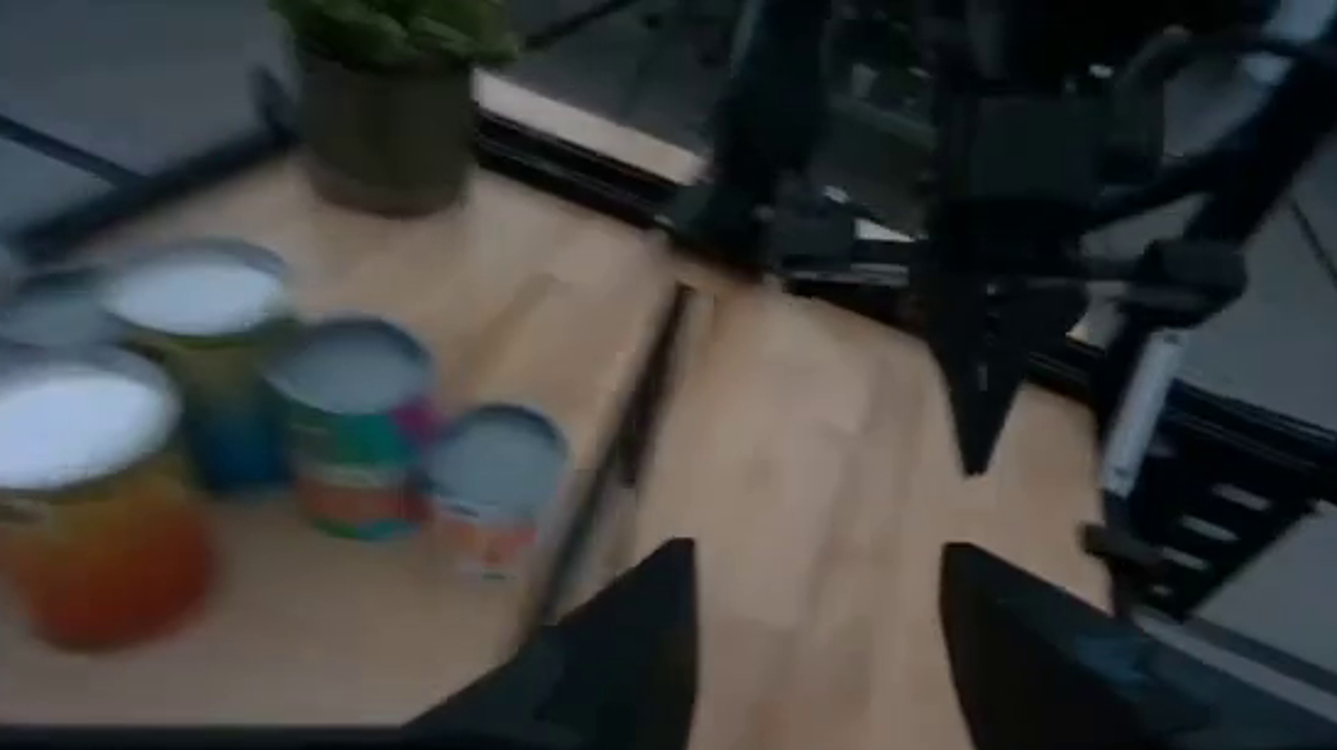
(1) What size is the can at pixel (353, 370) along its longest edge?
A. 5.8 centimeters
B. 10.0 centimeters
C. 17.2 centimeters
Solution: B.
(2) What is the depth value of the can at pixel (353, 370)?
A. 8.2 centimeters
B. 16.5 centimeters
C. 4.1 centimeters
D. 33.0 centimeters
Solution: D.
